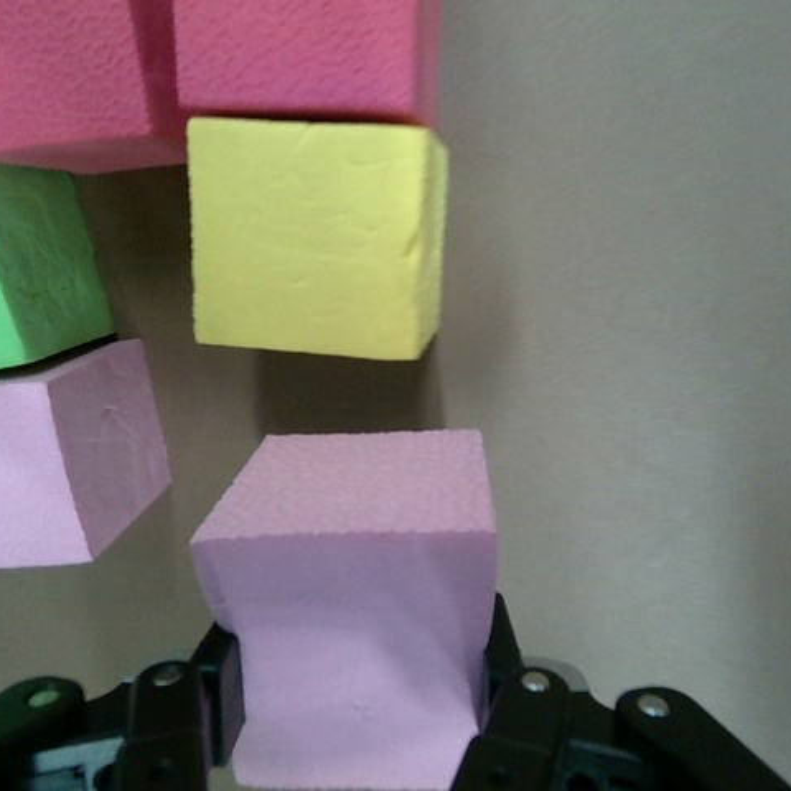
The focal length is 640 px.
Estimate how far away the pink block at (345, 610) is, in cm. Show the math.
Physical size: about 5.7 cm
Opposite edges: (213, 610), (491, 610)
Size in the image = 491 - 213 = 278 px
Depth = focal length * physical size / size in the image = 640 * 5.7 / 278 = 13.1 cm
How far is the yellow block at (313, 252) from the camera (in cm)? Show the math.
Physical size: about 5.7 cm
Opposite edges: (310, 351), (318, 124)
Size in the image = sqrt((318 - 310)^2 + (351 - 124)^2) = 227 px
Depth = focal length * physical size / size in the image = 640 * 5.7 / 227 = 16.1 cm
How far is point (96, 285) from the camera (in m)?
0.232
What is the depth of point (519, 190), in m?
0.207
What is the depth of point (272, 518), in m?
0.130
